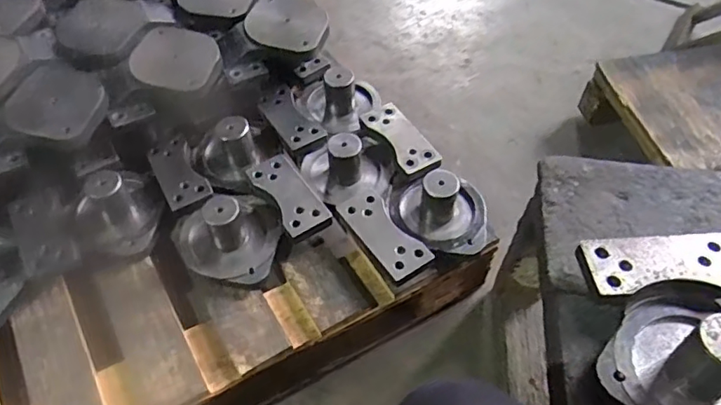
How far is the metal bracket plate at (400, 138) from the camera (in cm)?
87.6
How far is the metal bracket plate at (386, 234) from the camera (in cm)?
76.3
